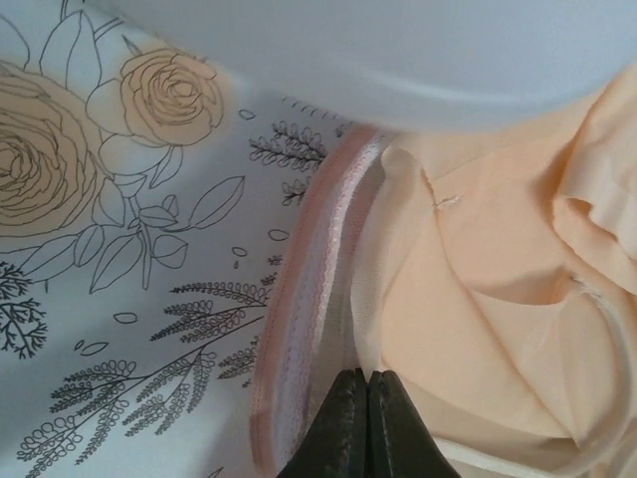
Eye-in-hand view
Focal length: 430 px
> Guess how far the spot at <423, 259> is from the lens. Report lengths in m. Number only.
0.157
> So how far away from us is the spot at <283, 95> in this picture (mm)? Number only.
134
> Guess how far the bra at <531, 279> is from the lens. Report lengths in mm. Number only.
181
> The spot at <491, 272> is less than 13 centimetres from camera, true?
no
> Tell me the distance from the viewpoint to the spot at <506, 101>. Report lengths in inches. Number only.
6.9
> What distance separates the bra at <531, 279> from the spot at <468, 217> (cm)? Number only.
4.5
